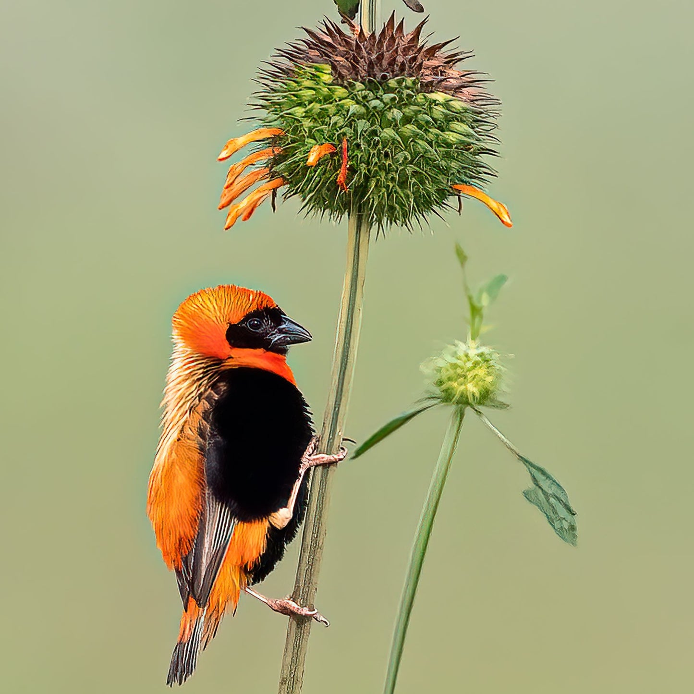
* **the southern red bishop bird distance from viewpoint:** 33 cm.
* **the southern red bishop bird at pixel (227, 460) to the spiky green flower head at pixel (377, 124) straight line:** 10 cm.
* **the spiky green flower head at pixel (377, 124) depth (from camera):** 31 cm.
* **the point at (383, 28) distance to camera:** 31 cm.
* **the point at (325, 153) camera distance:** 30 cm.
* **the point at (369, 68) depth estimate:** 31 cm.
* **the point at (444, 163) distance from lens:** 31 cm.
